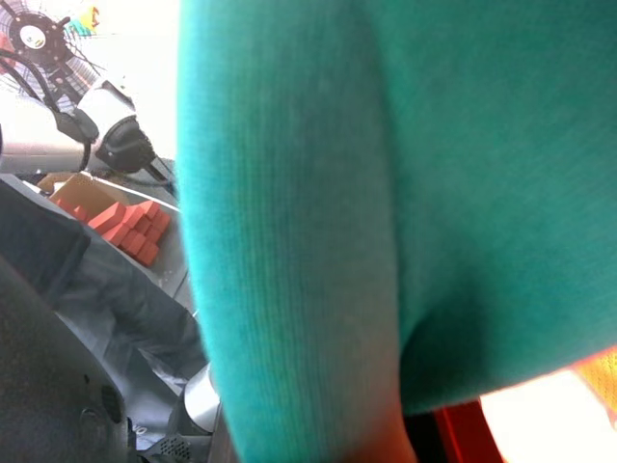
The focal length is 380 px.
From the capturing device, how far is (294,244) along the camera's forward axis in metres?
0.05

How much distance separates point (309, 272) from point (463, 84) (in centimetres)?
3.4

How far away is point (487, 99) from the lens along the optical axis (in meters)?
0.05

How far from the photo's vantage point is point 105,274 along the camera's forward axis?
756mm

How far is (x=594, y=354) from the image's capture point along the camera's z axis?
6.4 centimetres

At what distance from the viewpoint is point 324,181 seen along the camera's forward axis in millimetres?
51

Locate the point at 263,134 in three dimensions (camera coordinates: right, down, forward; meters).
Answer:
(-0.005, -0.012, 0.048)

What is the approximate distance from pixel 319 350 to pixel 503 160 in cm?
3.9

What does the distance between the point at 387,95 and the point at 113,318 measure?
0.83 meters

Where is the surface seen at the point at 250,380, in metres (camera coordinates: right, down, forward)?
(-0.008, 0.021, 0.054)

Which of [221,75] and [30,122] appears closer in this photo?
[221,75]

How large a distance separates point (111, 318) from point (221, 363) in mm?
810

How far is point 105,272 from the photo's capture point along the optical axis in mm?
757

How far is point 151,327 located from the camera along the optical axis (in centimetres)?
82.9

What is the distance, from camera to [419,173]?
2.23 inches

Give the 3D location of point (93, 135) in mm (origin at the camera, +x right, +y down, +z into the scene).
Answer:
(-211, -96, 380)

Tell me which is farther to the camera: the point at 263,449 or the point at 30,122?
the point at 30,122

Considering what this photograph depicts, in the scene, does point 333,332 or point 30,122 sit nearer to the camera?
point 333,332

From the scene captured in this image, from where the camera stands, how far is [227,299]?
53 millimetres
